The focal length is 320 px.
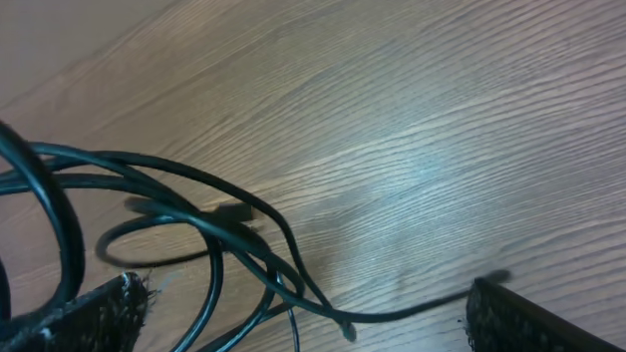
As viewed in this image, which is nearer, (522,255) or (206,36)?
(522,255)

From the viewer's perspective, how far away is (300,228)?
0.429m

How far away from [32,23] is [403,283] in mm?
727

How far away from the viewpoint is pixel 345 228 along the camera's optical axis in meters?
0.409

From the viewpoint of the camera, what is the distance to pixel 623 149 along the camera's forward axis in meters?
0.327

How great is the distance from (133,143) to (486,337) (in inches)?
23.58

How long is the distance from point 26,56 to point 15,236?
0.349 m

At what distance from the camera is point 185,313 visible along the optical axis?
46.8cm

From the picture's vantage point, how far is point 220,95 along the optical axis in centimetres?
50.8

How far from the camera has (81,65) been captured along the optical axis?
2.088 ft

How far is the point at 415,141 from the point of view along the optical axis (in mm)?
397

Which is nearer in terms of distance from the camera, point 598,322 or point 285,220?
point 598,322

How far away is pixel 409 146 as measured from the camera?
1.309 feet

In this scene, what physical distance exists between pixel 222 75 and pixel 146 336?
0.418m

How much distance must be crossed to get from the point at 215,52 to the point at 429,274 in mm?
456

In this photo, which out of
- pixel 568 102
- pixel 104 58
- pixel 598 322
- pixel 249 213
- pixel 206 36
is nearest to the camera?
pixel 598 322

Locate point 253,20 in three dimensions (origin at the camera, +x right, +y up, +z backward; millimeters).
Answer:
(-94, 247, -509)

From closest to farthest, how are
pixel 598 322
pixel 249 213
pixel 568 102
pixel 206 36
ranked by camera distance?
pixel 598 322 < pixel 568 102 < pixel 249 213 < pixel 206 36

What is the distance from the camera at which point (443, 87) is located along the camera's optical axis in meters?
0.396

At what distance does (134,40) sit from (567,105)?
0.683 metres

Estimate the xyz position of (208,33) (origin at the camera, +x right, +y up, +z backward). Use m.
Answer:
(-0.174, 0.239, -0.537)

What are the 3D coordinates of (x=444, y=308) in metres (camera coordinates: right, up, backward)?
(0.146, -0.147, -0.359)

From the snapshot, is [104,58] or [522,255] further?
[104,58]
